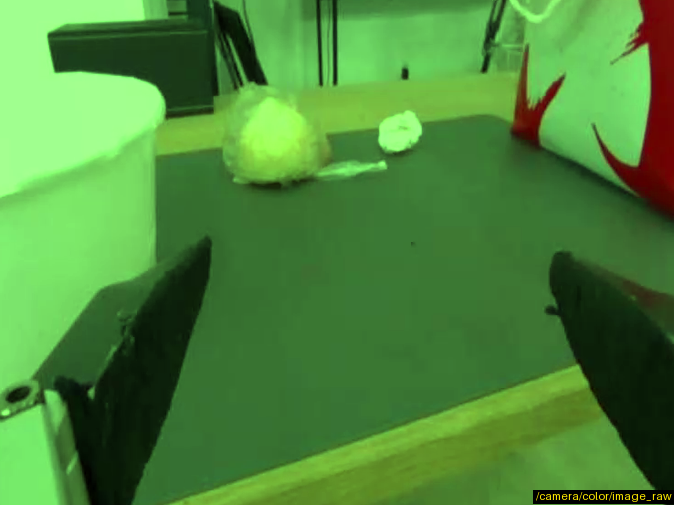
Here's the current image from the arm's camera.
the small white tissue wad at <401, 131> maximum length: 5.2 cm.
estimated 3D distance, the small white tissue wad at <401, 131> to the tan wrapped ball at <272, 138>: 16.5 cm.
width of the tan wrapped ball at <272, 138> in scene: 9.9 cm.
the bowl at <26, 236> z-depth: 17.6 cm.
